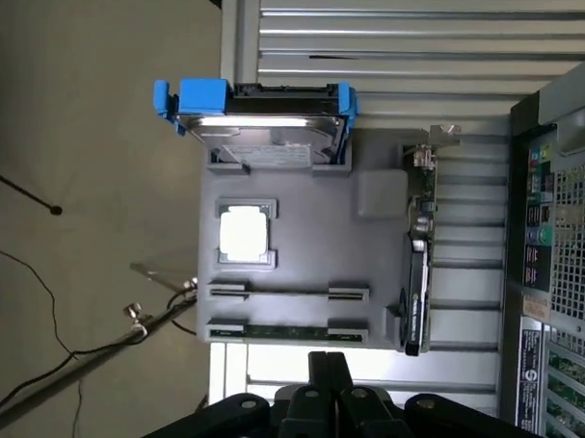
the ram at <287, 329> vs pixel <575, 112> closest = pixel <575, 112>
estimated depth of the grey tray at <306, 252> (inches) = 14.1
far object pixel <293, 268> vs the expansion card at <419, 266> = pixel <293, 268>
the hard drive at <260, 126> or pixel <56, 266> nearer camera = hard drive at <260, 126>
the grey tray at <306, 252> to the hard drive at <260, 126> dist (inches) = 6.4
pixel <29, 91> distance to camera (inches) = 50.7
camera distance pixel <353, 375> minus pixel <385, 411> (inches) = 10.3
